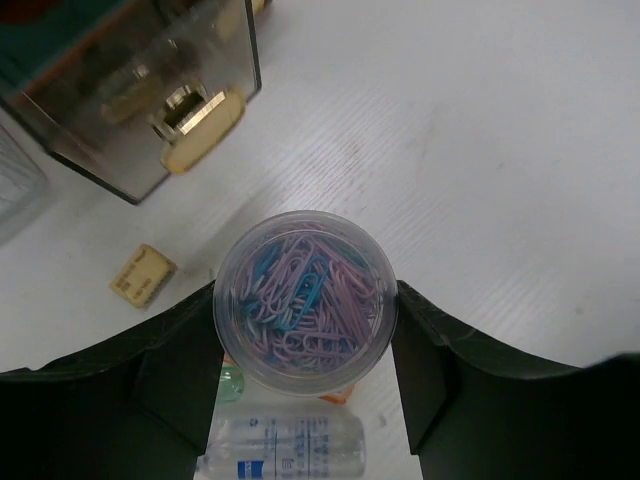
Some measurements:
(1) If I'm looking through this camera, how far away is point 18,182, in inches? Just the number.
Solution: 9.6
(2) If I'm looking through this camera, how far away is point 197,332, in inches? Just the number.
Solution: 4.4
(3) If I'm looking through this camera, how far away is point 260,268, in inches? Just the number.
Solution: 5.1
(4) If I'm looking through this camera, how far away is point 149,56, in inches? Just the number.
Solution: 8.6
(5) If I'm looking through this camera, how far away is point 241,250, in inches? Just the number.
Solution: 5.1
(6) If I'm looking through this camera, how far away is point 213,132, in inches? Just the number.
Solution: 5.6
